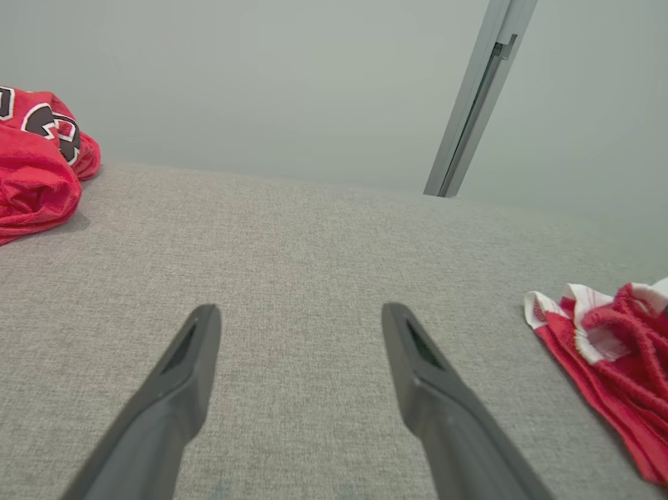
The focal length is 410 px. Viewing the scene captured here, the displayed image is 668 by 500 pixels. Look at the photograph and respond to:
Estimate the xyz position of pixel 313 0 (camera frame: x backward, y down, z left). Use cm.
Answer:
(-55.1, -33.2, 2.8)

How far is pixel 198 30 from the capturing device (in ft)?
1.826

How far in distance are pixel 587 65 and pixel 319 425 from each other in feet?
2.303

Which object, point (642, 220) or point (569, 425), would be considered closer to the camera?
point (569, 425)

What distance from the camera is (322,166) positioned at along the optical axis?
693 millimetres

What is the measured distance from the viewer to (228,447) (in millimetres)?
159

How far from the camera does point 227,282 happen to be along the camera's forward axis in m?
0.238

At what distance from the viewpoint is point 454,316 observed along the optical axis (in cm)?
24.8

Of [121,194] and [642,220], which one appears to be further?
[642,220]

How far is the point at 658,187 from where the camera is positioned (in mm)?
778

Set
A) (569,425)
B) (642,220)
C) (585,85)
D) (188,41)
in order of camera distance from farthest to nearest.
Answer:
(642,220)
(585,85)
(188,41)
(569,425)

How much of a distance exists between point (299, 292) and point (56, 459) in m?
0.138

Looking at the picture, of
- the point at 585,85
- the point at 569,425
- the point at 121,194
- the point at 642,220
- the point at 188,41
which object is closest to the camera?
the point at 569,425

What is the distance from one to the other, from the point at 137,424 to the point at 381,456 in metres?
0.125

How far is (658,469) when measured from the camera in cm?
17.9

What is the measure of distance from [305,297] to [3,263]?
0.569ft

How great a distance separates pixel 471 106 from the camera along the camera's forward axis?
667 millimetres

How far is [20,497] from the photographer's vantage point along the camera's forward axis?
13.2 cm

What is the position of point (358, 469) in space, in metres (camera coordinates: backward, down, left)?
(-0.162, 0.086, -0.009)

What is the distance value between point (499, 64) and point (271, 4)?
343 millimetres

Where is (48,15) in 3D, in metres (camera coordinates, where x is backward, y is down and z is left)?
(-0.522, -0.315, 0.380)

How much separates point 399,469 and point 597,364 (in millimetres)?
123
